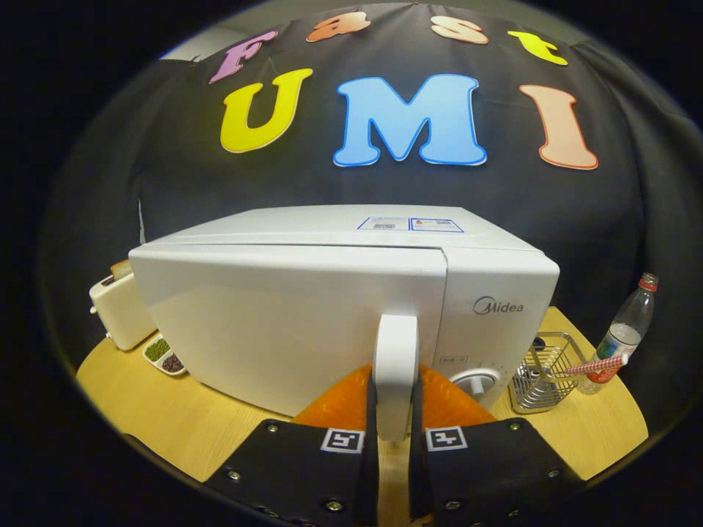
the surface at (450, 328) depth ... 0.12 meters
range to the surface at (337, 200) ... 0.55 meters
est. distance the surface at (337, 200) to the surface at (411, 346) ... 0.50 meters
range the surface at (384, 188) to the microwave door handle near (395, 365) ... 0.48 meters
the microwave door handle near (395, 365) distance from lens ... 0.11 meters
